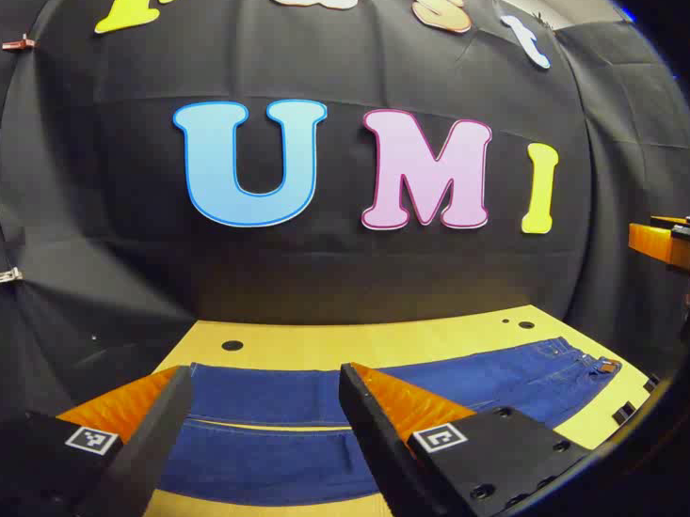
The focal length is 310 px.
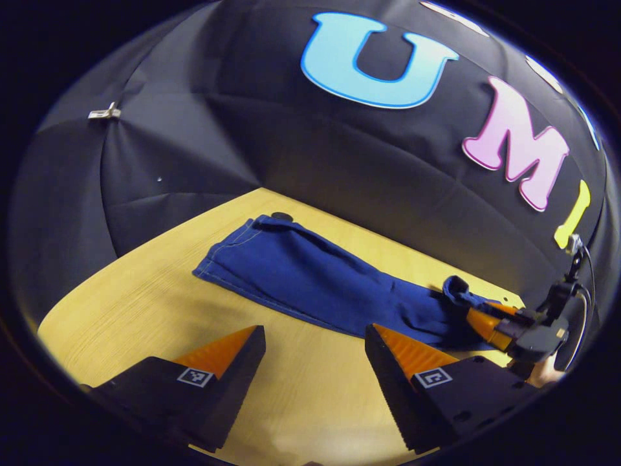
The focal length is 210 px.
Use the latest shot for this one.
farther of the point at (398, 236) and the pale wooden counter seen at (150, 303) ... the point at (398, 236)
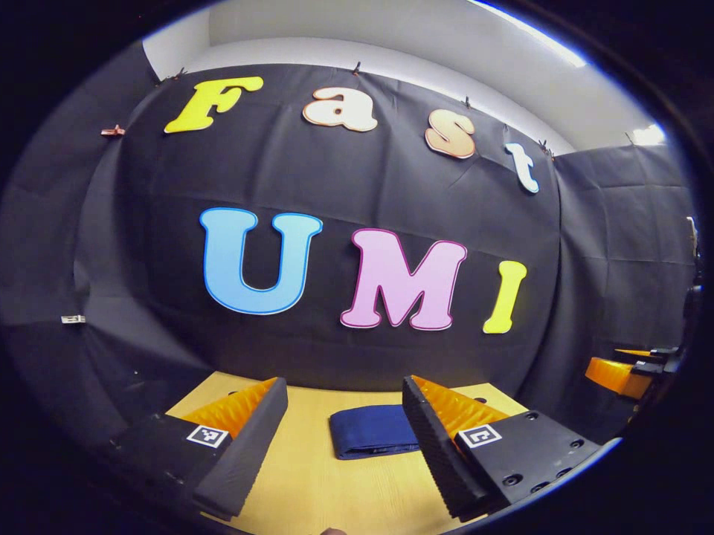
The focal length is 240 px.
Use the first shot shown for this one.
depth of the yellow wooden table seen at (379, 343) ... 788 mm
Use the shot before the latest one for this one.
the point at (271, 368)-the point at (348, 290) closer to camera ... the point at (271, 368)
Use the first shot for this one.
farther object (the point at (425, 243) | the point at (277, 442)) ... the point at (425, 243)
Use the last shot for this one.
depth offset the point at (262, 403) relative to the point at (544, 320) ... -672 mm
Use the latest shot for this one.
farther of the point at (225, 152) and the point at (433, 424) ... the point at (225, 152)
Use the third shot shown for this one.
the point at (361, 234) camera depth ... 633 mm
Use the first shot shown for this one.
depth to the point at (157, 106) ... 502 mm
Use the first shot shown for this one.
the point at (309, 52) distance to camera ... 556 mm
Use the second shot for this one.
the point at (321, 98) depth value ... 359 mm
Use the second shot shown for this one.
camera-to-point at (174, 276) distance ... 257 mm
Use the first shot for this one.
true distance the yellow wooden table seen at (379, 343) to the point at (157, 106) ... 877 mm
